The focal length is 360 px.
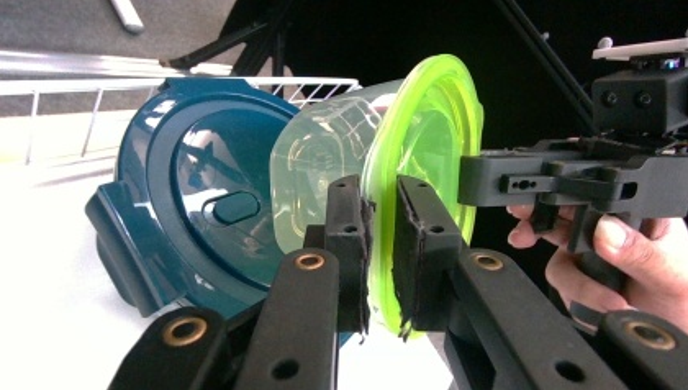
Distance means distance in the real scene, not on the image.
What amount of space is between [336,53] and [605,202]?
126.7 centimetres

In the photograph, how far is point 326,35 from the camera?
4.268ft

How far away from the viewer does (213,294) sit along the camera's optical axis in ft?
0.433

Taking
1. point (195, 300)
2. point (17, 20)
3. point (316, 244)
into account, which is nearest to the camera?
point (316, 244)

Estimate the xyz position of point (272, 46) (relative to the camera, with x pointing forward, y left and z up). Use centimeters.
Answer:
(129.0, 26.0, 54.2)

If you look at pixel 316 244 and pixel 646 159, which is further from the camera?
pixel 646 159

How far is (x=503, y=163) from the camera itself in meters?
0.167

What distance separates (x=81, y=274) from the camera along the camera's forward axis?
0.547 feet

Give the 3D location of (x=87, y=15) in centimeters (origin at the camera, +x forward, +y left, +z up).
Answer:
(127.9, 93.7, 65.6)

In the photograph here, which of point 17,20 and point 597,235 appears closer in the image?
point 597,235

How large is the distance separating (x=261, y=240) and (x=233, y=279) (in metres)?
0.025

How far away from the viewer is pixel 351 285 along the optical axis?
8.0cm

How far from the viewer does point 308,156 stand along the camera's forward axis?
161 millimetres

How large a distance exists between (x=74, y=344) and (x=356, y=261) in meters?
0.149

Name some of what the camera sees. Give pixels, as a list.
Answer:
- clear tub (325, 182)

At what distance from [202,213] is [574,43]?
1.092 metres

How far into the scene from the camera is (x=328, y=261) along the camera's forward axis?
2.81 inches

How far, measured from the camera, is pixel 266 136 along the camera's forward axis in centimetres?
20.5
